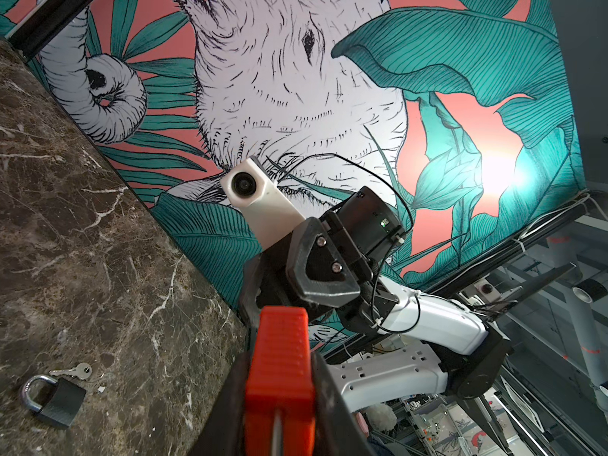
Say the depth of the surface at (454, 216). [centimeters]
73.4 centimeters

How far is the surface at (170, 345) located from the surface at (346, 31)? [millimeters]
657 millimeters

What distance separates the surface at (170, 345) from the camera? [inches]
15.0 inches

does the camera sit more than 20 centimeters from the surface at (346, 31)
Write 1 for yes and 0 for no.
1

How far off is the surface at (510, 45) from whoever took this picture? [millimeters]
608 millimeters

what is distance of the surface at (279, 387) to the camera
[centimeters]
7.6 centimeters

